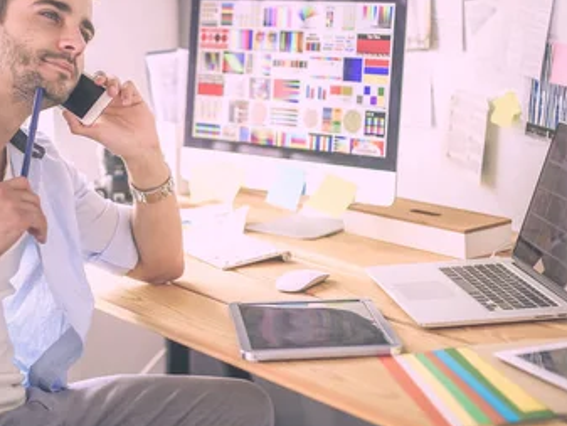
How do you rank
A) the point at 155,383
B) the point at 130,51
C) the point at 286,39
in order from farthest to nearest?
the point at 130,51 → the point at 286,39 → the point at 155,383

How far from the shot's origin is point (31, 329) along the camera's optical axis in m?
1.87

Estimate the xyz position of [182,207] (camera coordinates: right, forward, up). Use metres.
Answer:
(-0.23, 2.52, 0.01)

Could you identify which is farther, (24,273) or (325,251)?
(325,251)

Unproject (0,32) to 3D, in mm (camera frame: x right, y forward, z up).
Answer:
(-463, 1782, 295)

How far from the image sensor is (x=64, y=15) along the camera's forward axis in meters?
1.83

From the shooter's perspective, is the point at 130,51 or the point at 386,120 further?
the point at 130,51

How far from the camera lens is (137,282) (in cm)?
208

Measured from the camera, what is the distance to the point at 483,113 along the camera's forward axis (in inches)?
91.7

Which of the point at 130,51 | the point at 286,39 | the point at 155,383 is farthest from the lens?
the point at 130,51

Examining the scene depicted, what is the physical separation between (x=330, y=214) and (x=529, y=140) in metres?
0.43

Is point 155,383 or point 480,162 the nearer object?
point 155,383

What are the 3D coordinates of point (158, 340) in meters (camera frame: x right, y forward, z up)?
(-0.36, 3.15, -0.37)

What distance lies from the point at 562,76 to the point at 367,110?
0.38 meters

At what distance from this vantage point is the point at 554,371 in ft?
5.05

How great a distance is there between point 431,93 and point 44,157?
37.0 inches

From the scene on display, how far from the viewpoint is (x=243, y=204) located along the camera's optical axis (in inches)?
101

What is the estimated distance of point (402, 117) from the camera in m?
2.53

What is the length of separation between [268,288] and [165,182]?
284mm

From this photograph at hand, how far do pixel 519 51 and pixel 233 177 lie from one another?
26.0 inches

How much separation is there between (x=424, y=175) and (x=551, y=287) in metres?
0.65

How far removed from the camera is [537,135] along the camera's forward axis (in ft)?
7.33

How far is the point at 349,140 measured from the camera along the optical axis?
7.32 feet
